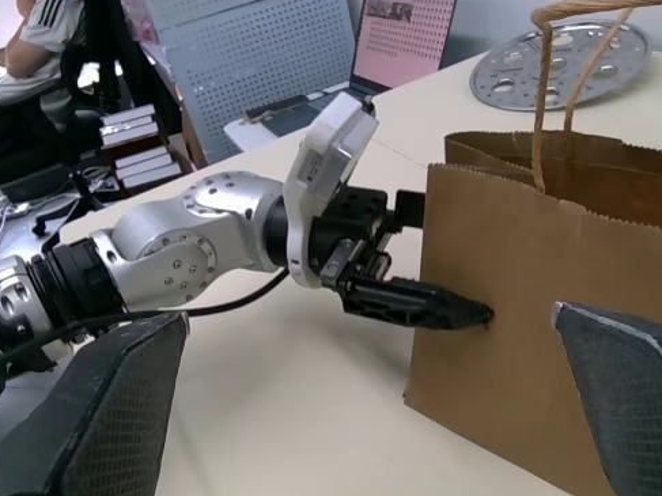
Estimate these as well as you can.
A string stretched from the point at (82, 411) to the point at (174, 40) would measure 1.322 metres.
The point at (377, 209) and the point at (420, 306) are 0.064 metres apart.
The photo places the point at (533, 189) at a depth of 0.234 metres.
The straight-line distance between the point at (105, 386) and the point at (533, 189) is 0.207 metres.
